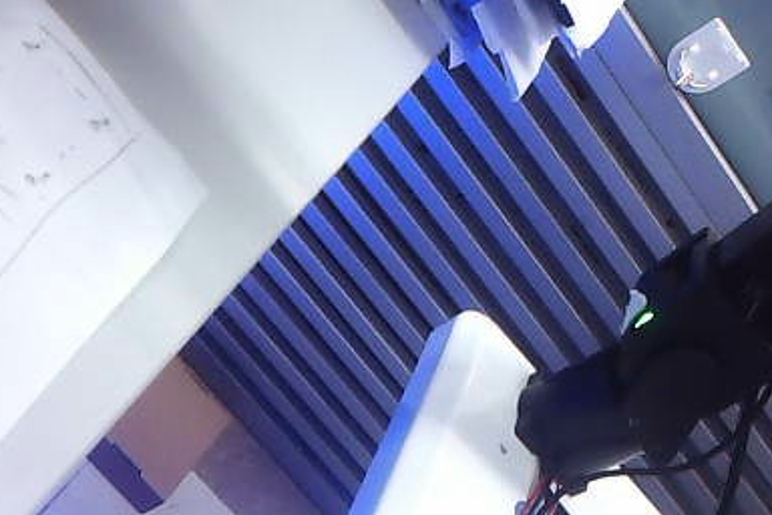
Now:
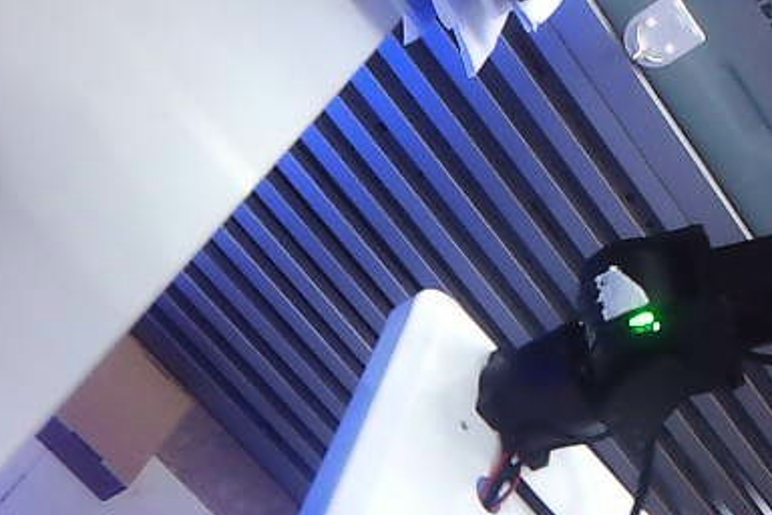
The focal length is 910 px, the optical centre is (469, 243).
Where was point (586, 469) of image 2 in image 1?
[627, 501]
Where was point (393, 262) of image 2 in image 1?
[432, 285]
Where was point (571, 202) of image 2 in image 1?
[612, 227]
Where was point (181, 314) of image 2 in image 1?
[227, 336]
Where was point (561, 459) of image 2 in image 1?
[602, 488]
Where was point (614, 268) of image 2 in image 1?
moved
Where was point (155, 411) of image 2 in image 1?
[196, 427]
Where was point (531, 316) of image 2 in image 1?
[569, 341]
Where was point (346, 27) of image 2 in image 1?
[394, 48]
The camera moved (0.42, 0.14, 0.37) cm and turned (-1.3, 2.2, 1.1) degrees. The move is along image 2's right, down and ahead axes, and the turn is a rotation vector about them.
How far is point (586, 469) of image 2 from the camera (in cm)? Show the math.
Match in image 1: (627, 501)
Lens distortion: small
Corrected for the turn = (627, 501) rotated by (1.3, -2.2, -1.1) degrees = (595, 475)
Parallax in x = 595 - 586 = 9 px, too small to triangulate
Depth: about 57.0 cm
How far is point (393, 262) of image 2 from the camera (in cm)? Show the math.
Match in image 1: (432, 285)
Lens distortion: small
Corrected for the turn = (432, 285) rotated by (1.3, -2.2, -1.1) degrees = (398, 265)
Parallax in x = 398 - 393 = 5 px, too small to triangulate
Depth: about 104.8 cm
